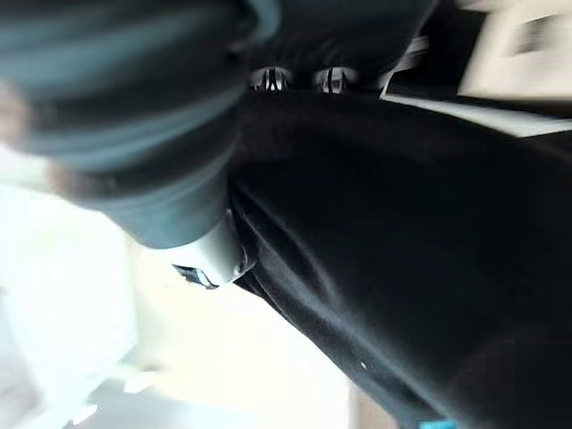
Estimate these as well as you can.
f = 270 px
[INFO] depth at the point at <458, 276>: 7 cm.
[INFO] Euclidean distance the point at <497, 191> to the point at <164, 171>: 9 cm.
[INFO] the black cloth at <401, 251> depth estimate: 8 cm.
